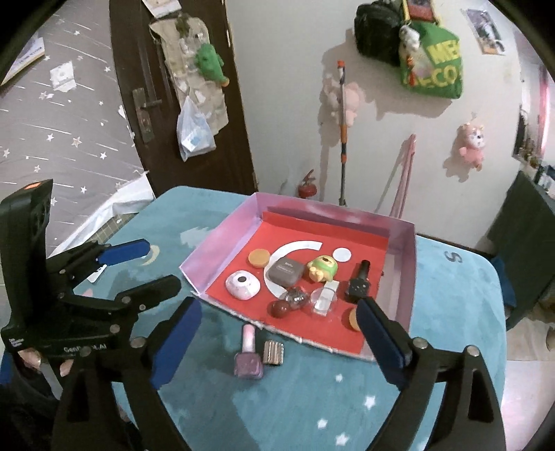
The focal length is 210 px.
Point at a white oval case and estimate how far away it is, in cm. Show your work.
Location: (242, 284)
Edge pixels: (231, 274), (254, 296)
Span in the image = sqrt((254 - 231)**2 + (296 - 274)**2) = 32 px
Physical span ~ 4.9 cm
Depth = focal length * physical span / span in the image = 210 * 4.9 / 32 = 32.2 cm
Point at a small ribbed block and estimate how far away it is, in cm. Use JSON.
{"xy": [273, 352], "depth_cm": 23.6}
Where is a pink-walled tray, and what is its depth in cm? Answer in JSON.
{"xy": [402, 264], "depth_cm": 32.3}
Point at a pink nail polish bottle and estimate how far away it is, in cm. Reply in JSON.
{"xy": [248, 357], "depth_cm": 23.7}
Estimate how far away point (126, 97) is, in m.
0.548
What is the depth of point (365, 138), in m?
1.034
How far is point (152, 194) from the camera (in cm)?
77.3
